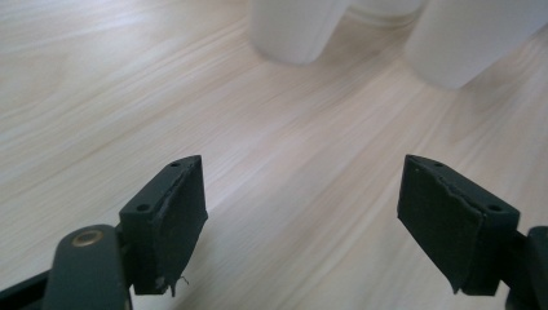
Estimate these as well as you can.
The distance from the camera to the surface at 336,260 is 122 mm.
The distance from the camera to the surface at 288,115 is 159 mm.
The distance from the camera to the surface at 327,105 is 168 mm.
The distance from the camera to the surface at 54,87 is 143 mm.
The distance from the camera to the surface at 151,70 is 160 mm.
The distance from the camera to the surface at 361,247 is 126 mm.
